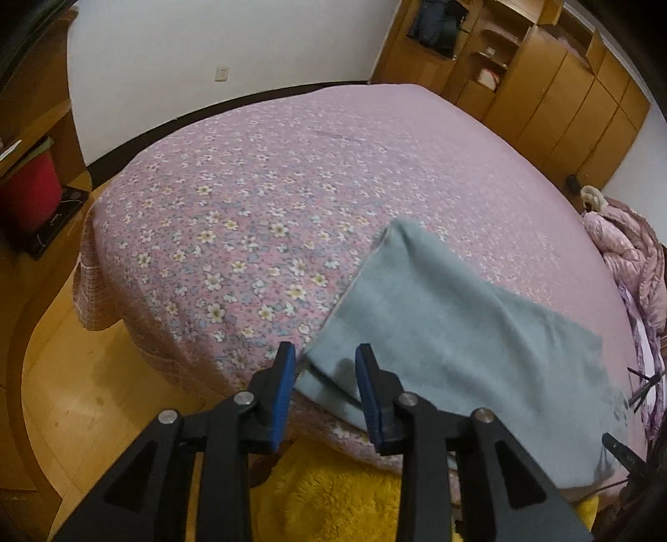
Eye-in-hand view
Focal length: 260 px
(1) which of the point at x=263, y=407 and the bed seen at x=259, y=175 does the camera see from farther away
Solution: the bed seen at x=259, y=175
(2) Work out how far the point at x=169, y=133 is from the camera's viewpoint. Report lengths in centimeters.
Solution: approximately 79 centimeters
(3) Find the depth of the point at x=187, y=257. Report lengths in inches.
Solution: approximately 5 inches
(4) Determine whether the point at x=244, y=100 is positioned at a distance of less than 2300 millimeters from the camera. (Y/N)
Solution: Y
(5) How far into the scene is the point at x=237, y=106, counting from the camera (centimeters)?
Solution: approximately 103 centimeters
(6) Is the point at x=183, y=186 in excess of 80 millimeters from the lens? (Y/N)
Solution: Y
